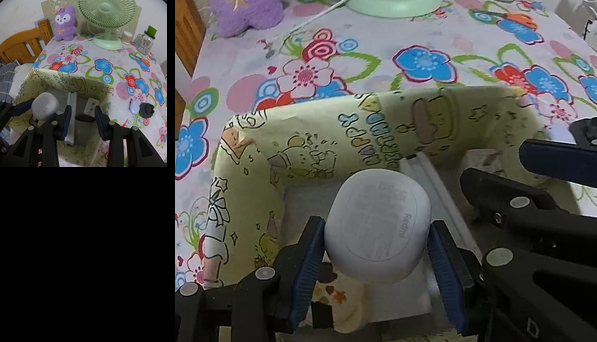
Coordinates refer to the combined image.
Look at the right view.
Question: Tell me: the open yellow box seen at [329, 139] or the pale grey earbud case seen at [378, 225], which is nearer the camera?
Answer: The pale grey earbud case

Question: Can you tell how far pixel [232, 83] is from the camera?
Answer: 28.8 cm

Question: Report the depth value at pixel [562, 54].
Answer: 33.8 cm

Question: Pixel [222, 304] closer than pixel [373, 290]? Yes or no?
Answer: Yes

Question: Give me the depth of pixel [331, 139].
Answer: 16.3 cm

